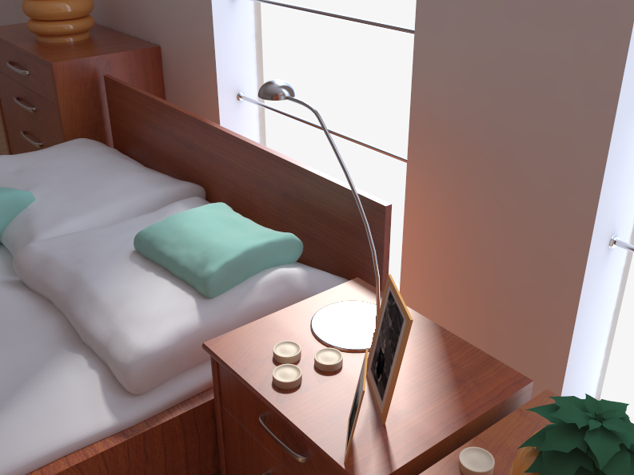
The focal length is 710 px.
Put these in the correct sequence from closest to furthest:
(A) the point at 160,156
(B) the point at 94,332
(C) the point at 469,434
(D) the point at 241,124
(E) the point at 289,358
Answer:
(C) the point at 469,434
(E) the point at 289,358
(B) the point at 94,332
(A) the point at 160,156
(D) the point at 241,124

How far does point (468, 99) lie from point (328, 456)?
0.87 m

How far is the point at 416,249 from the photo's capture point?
1.83 meters

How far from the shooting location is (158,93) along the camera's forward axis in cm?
268

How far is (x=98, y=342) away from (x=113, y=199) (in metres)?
0.65

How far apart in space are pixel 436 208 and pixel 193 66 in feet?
3.79

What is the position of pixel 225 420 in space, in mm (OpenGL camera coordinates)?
(-175, -349, -1348)

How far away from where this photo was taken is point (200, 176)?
2.11m

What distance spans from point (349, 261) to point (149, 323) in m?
0.49

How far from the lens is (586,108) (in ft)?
4.39

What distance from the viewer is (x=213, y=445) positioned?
141 centimetres

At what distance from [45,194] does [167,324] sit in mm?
820

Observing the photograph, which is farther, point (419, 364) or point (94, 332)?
point (94, 332)

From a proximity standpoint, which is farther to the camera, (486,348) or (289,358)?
(486,348)

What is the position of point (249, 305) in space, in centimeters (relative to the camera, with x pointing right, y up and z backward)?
(-14, -14, -147)

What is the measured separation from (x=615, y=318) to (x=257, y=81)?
143 centimetres

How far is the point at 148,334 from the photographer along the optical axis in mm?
1369

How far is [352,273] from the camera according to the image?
165 centimetres

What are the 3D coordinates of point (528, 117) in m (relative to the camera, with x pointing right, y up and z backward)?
(0.43, 0.24, -1.45)

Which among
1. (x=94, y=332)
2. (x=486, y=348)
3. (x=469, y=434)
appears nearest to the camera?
(x=469, y=434)

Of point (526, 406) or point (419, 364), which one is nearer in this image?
point (526, 406)

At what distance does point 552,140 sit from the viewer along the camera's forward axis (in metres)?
1.42

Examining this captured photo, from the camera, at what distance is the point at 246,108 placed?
8.16ft
